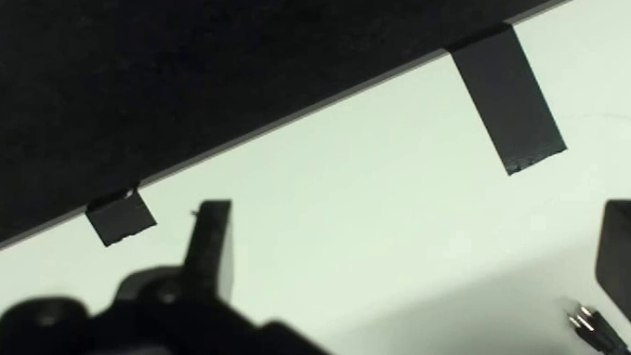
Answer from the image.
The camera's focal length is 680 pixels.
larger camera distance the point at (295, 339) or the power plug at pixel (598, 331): power plug at pixel (598, 331)
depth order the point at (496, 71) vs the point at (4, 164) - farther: point at (4, 164)
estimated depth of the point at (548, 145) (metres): 0.56
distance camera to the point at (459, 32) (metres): 1.37
